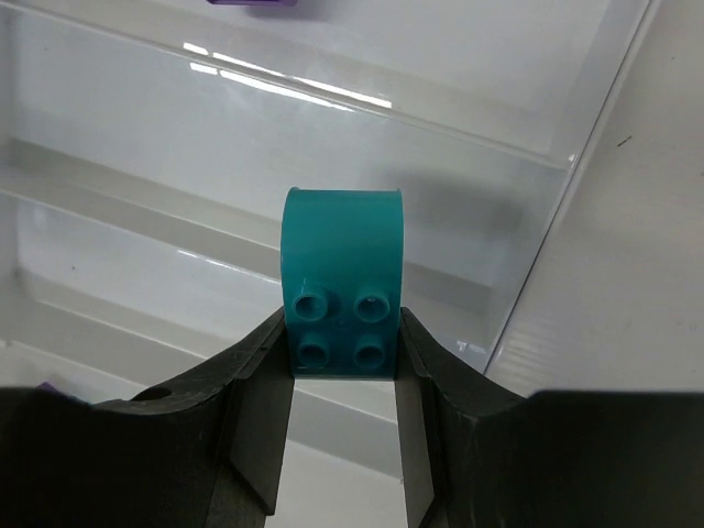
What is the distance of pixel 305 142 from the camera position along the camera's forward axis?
201 mm

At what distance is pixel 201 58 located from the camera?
0.196 meters

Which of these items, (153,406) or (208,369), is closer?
(153,406)

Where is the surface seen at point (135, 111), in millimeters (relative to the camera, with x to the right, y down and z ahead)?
(-110, -73, 209)

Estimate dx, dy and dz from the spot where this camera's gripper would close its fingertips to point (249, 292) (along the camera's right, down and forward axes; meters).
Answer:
(-0.055, -0.002, 0.083)

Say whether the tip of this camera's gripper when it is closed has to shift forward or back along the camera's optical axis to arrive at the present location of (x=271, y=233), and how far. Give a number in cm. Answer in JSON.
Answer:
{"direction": "forward", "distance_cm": 6.9}

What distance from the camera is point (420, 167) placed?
0.645 ft

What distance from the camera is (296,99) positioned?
195 mm

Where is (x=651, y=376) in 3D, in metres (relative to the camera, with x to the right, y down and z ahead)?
(0.147, 0.059, 0.216)

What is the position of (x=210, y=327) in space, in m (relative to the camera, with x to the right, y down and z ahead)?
(-0.085, 0.037, 0.243)

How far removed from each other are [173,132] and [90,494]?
0.652 ft

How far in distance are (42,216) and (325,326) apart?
21.0 cm

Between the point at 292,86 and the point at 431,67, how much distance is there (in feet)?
0.204

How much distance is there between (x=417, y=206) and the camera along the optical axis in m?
0.203

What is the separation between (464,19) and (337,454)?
205 mm

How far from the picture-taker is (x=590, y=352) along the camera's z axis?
0.711ft

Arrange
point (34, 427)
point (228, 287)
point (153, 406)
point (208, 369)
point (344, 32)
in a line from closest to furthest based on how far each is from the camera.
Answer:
point (34, 427) < point (153, 406) < point (208, 369) < point (344, 32) < point (228, 287)

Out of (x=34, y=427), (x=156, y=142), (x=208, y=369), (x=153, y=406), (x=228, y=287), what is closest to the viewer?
(x=34, y=427)

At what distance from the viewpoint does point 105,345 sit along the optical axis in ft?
0.794

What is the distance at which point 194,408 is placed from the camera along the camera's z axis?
6.5 cm

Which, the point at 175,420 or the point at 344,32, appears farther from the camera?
the point at 344,32

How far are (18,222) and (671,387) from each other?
36.2cm

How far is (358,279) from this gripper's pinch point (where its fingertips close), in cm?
3.8

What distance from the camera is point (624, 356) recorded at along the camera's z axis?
0.215 meters

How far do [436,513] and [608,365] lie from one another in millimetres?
185

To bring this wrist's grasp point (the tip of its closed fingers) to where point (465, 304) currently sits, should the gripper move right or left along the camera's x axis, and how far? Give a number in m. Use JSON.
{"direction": "right", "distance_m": 0.057}

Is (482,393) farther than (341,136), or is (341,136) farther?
(341,136)
